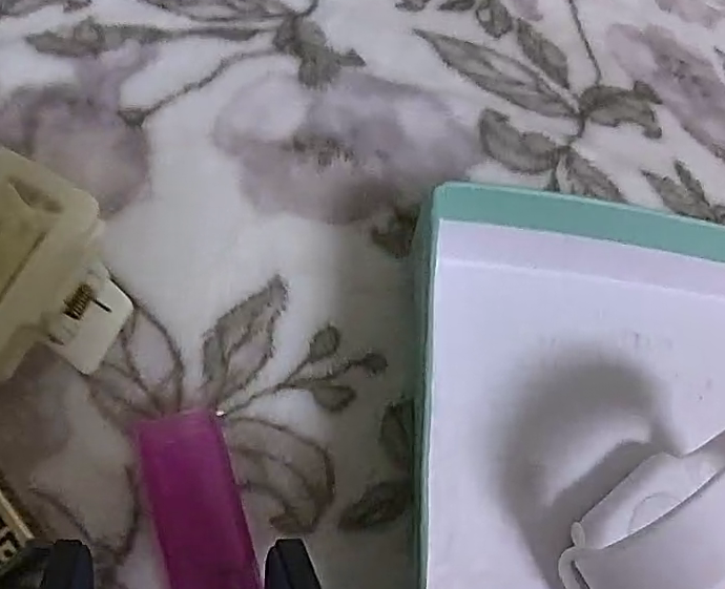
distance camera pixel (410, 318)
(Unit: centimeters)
16.7
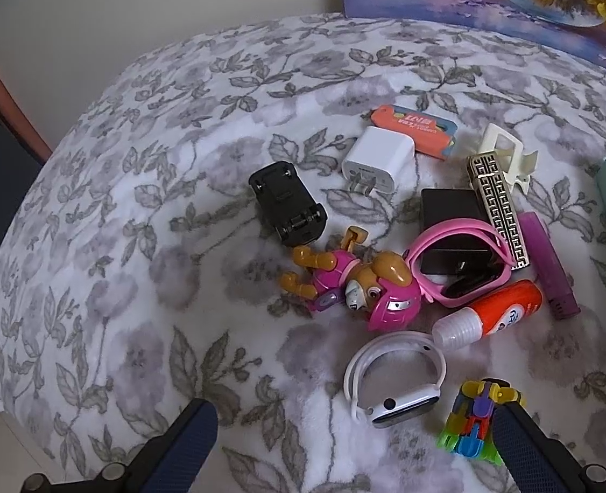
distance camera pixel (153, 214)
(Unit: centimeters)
29.3
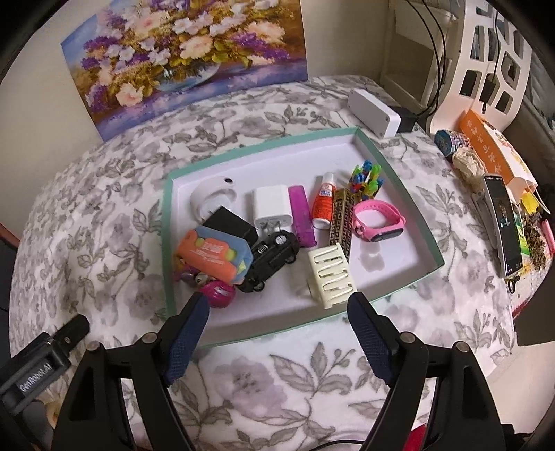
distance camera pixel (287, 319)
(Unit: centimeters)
19.9
